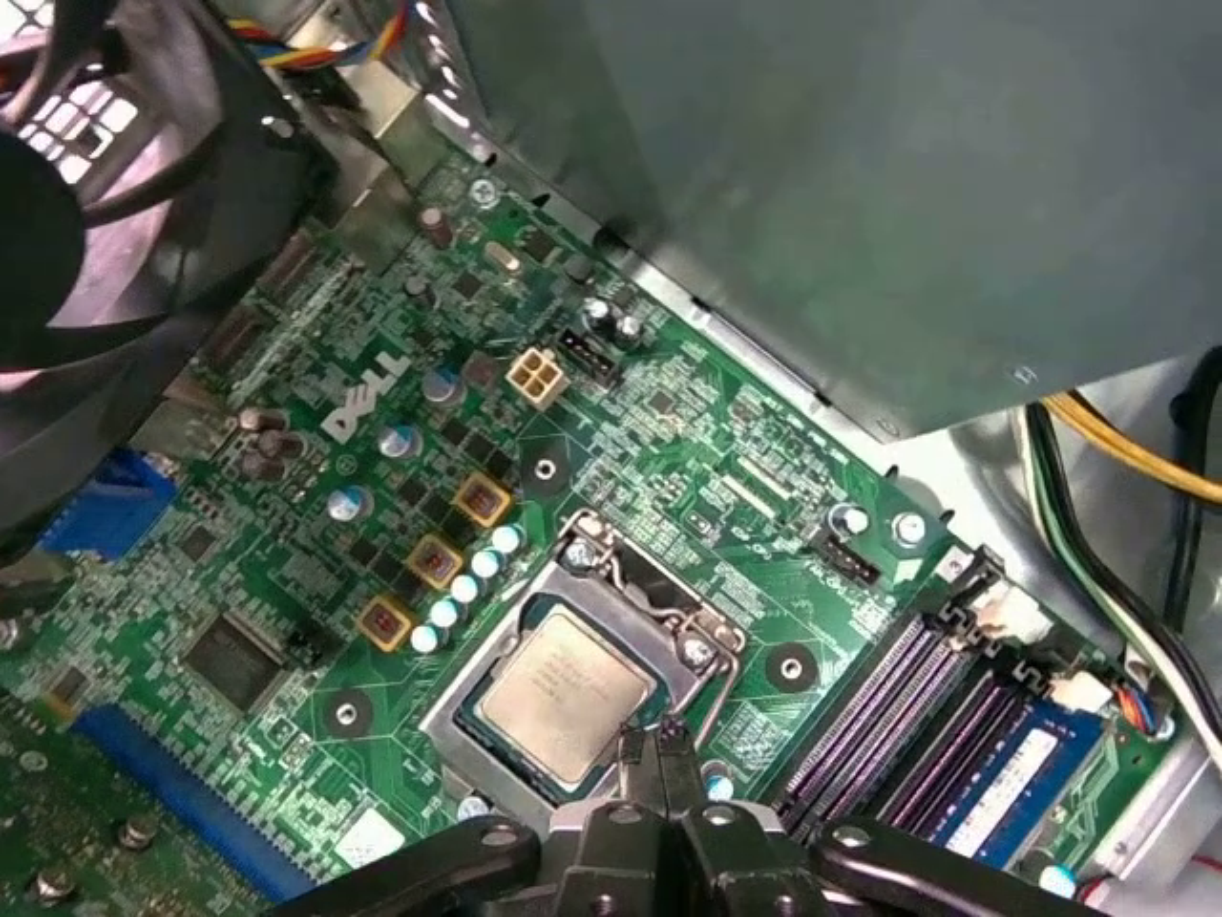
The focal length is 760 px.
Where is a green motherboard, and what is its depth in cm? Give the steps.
Location: (663, 438)
Opposite edges: (283, 851), (687, 323)
Size in the image = √((687 - 283)² + (851 - 323)²) = 665 px
Real size ≈ 16.0 cm
Depth = focal length · real size / size in the image = 760 · 16.0 / 665 = 18.3 cm
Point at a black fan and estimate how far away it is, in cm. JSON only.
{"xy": [125, 262], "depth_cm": 12.9}
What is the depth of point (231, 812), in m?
0.178
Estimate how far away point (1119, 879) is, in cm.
18.0
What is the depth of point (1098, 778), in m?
0.175
